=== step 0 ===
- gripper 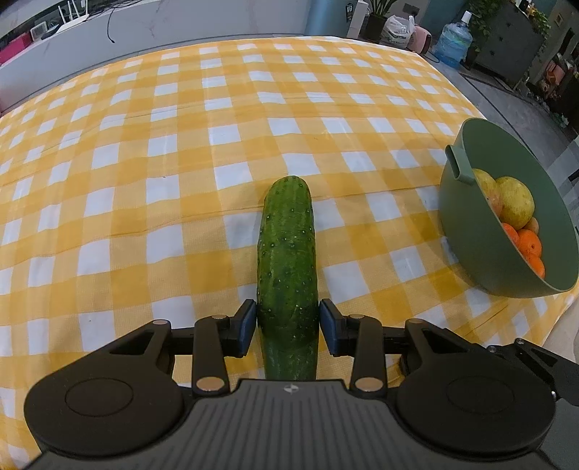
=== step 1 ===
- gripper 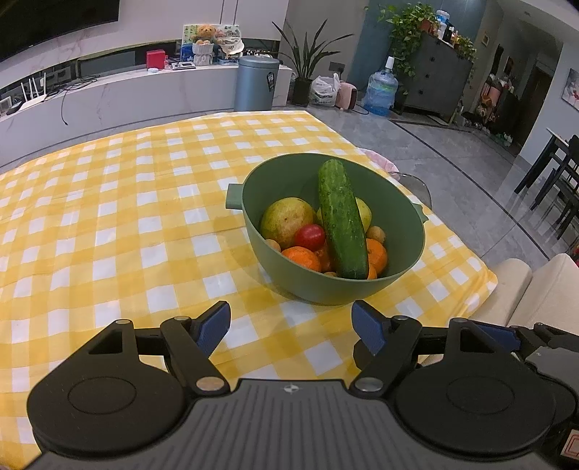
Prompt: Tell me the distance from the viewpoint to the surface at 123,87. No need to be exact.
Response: About 116 centimetres.

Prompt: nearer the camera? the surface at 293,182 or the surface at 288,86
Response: The surface at 293,182.

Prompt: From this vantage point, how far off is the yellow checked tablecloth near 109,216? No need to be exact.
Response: About 30 centimetres.

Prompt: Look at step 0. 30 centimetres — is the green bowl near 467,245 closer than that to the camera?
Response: Yep.

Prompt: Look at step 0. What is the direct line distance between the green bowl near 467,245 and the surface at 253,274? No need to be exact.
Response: About 17 centimetres.

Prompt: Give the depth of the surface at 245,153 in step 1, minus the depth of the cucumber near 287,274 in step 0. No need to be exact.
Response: 31 centimetres.

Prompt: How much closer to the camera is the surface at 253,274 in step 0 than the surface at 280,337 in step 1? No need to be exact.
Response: 5 centimetres.

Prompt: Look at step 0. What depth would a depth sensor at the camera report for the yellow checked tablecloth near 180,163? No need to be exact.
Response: About 22 centimetres.

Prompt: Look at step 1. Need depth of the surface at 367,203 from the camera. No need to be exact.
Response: About 34 centimetres.

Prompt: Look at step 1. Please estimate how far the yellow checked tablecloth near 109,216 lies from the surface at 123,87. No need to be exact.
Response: About 142 centimetres.

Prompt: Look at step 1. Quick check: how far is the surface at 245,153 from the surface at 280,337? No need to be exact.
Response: About 33 centimetres.

